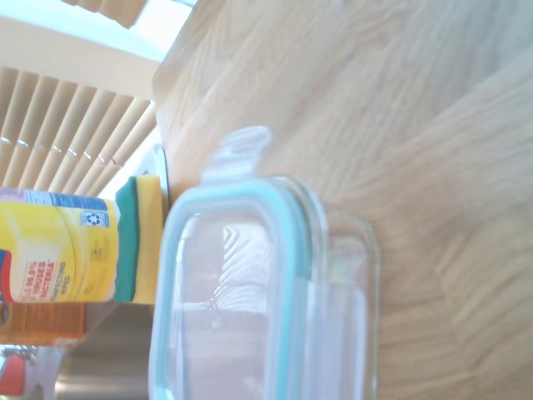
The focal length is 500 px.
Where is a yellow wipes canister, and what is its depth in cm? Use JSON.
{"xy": [58, 237], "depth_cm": 45.4}
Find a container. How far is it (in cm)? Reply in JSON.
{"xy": [295, 318], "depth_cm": 18.2}
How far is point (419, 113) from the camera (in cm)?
22.2
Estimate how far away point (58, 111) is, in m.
0.613
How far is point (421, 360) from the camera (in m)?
0.205
